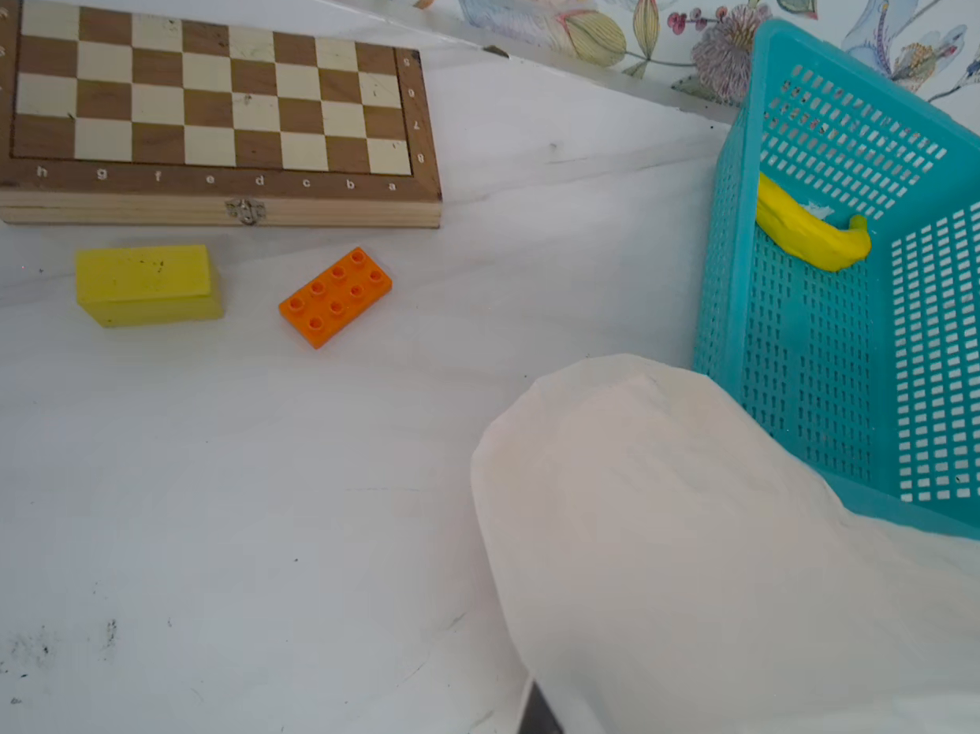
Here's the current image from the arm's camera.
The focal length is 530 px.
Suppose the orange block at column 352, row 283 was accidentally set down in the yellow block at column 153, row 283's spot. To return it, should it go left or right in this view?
right

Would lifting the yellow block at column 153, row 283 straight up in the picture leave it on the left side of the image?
yes

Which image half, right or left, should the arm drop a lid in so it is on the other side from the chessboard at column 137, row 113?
right

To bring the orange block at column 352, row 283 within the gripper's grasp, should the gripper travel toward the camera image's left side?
yes

